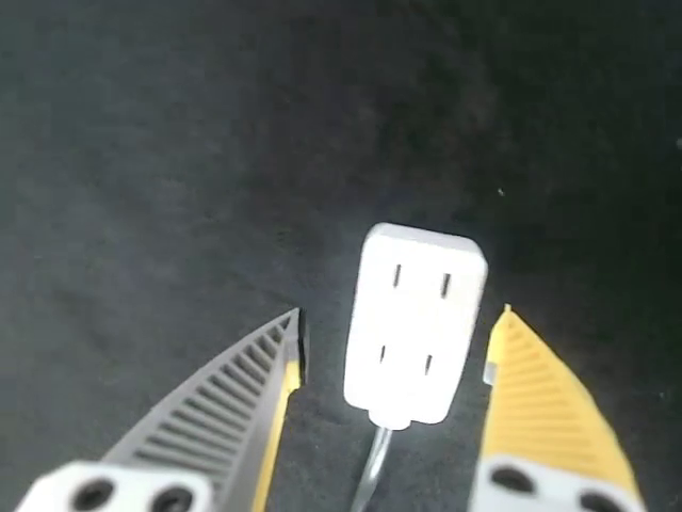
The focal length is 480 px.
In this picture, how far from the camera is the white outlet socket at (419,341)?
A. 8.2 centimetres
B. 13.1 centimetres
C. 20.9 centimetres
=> B
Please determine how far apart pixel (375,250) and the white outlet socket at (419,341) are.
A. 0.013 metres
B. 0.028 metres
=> B
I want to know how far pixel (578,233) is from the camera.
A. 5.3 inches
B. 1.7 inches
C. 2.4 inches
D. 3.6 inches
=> A
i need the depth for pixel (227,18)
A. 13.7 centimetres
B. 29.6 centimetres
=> A
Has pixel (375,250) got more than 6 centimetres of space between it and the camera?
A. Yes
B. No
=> A
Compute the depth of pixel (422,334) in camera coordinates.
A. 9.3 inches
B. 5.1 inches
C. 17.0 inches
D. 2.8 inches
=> B
